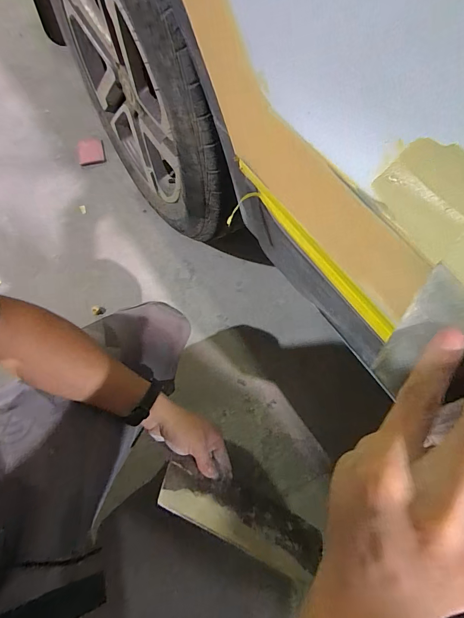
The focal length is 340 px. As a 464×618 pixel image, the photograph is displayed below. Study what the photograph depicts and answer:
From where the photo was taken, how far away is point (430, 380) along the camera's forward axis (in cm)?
18.0

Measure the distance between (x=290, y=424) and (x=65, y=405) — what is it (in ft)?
1.463

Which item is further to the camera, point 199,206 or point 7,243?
point 7,243

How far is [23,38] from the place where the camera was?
1126mm

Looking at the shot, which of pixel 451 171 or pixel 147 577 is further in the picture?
pixel 147 577

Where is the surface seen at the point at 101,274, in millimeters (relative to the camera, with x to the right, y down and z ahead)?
(-323, -92, 873)

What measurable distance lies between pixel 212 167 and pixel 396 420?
1.477 feet

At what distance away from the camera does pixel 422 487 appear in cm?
15.7

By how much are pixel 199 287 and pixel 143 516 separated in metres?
0.489

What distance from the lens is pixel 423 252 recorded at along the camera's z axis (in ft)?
0.662

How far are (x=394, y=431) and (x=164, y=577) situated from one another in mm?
663

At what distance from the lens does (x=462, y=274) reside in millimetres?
191

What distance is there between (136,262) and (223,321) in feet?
0.893

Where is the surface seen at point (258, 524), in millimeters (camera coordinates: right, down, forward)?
(42, 310, 521)

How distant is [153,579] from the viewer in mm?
653

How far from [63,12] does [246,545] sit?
3.252 ft

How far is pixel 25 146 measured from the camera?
982 mm

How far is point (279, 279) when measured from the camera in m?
0.861

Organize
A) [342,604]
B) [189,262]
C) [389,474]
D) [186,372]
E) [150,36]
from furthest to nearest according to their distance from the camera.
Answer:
1. [189,262]
2. [186,372]
3. [150,36]
4. [342,604]
5. [389,474]

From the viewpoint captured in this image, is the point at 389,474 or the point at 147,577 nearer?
the point at 389,474

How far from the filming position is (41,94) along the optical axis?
1038mm

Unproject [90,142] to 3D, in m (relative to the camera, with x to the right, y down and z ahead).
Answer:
(-0.411, -0.492, 0.996)

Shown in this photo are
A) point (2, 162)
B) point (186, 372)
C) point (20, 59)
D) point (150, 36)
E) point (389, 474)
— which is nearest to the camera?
point (389, 474)
